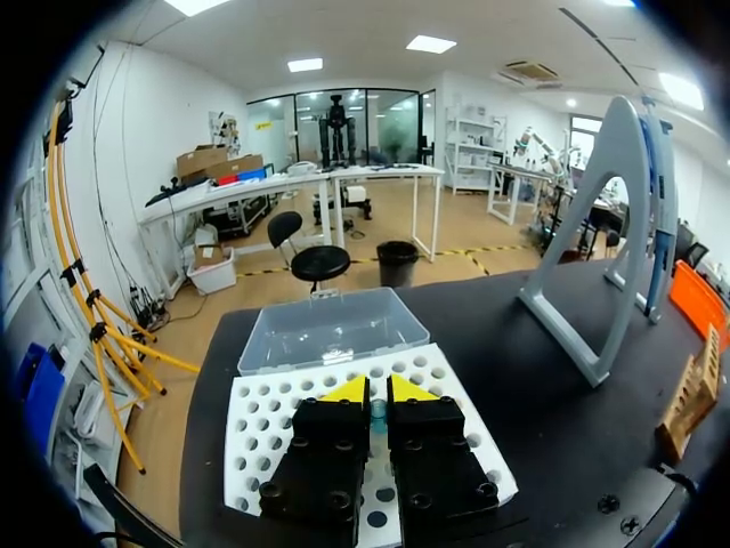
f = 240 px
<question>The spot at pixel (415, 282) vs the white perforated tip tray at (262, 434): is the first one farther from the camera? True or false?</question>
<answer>True</answer>
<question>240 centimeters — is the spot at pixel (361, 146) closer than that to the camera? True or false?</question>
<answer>False</answer>
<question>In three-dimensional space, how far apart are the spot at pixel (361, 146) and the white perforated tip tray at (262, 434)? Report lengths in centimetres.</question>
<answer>Roughly 577 centimeters in a straight line.</answer>
